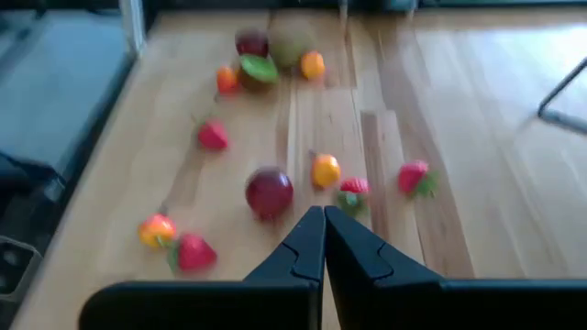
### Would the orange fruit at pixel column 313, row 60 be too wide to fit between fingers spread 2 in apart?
No.

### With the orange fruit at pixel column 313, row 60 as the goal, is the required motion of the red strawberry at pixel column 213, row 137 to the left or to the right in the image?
Right.

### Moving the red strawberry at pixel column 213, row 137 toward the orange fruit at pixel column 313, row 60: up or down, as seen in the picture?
Up.

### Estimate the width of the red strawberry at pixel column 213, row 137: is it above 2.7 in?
No.

